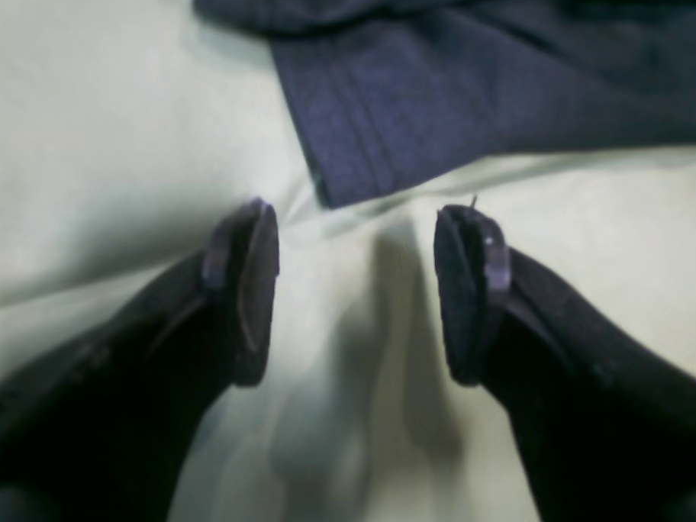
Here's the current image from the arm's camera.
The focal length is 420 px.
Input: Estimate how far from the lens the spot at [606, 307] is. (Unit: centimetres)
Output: 15.1
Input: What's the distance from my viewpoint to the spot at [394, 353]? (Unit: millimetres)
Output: 133
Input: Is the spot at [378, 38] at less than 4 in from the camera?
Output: No.
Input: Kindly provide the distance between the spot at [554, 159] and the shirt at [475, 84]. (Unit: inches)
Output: 1.7
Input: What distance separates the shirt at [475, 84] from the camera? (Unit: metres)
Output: 0.138
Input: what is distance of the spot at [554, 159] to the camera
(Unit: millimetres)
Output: 154
